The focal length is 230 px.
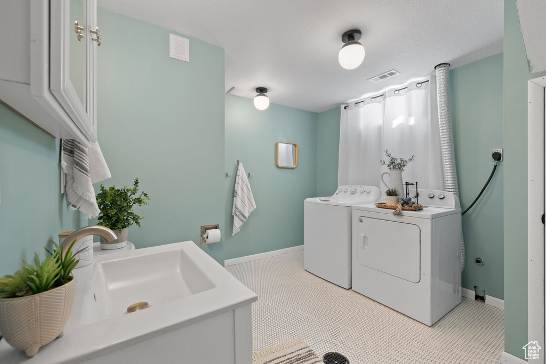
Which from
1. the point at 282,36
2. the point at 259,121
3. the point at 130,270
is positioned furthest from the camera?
the point at 259,121

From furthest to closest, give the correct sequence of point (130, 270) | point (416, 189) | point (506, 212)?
point (416, 189)
point (506, 212)
point (130, 270)

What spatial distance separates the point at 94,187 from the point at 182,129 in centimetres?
67

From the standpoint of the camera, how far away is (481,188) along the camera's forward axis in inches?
84.6

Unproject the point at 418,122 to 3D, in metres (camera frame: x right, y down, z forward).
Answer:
(1.55, -0.63, 2.49)

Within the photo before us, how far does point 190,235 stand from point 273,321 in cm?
95

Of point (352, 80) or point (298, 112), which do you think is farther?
point (298, 112)

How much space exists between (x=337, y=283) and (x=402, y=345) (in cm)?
91

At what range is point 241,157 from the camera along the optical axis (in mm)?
3115

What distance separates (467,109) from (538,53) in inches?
63.9

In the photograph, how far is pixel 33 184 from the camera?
655 millimetres

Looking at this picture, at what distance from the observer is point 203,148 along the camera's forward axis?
181 cm

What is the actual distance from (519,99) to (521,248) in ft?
2.76

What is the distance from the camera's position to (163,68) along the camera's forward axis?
165 cm

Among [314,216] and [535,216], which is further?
[314,216]

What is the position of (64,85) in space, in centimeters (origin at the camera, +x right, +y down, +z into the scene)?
(-38, -17, 42)

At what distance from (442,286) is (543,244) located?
3.09 feet

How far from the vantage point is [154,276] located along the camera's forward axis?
3.44ft

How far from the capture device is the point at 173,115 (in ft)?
5.54

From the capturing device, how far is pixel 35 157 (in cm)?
68

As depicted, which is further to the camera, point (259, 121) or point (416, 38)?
point (259, 121)

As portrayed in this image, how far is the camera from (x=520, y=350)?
134 cm

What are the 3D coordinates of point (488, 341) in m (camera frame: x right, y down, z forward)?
(1.51, 1.12, 1.63)
